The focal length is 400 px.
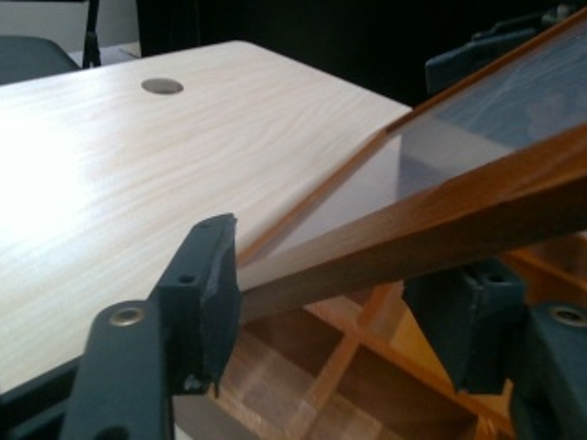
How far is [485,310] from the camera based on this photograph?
7.0cm

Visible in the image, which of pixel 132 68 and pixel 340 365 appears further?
pixel 132 68

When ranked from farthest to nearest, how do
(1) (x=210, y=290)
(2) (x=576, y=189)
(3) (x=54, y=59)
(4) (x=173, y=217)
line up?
(3) (x=54, y=59), (4) (x=173, y=217), (1) (x=210, y=290), (2) (x=576, y=189)

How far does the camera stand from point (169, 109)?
0.439 m

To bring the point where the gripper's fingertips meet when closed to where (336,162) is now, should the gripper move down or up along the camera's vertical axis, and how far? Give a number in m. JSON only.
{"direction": "up", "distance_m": 0.067}

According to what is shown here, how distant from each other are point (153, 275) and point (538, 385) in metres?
0.232

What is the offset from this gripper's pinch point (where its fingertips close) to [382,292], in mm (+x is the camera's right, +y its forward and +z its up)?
(40, 101, -32)

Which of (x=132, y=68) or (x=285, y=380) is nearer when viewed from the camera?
(x=285, y=380)

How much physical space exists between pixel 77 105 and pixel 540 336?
1.496ft

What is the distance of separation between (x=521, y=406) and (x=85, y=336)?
0.705 ft

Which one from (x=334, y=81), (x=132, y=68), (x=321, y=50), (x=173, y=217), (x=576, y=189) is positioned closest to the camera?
(x=576, y=189)

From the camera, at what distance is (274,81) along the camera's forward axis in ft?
1.868

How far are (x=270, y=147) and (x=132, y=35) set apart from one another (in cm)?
187.7

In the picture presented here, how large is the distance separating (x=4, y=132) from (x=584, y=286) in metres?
0.466

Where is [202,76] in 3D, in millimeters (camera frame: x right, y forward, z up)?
(-124, 534, 196)

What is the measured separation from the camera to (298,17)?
1154 millimetres

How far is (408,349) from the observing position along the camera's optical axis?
0.826 ft

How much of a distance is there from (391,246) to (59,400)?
0.202ft

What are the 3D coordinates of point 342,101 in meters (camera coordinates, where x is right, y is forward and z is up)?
(0.068, 0.560, 0.166)

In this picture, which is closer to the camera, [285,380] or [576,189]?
[576,189]

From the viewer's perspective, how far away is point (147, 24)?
1377 millimetres

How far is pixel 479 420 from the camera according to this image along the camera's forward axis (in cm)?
17.2

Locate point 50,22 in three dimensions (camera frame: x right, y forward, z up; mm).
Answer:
(-1015, 1608, 823)

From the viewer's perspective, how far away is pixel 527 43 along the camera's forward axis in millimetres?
267

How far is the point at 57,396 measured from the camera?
6.2 centimetres

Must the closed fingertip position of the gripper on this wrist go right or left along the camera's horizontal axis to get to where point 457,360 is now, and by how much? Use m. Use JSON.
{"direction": "right", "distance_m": 0.024}

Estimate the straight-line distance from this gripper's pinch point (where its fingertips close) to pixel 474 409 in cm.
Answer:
12.0
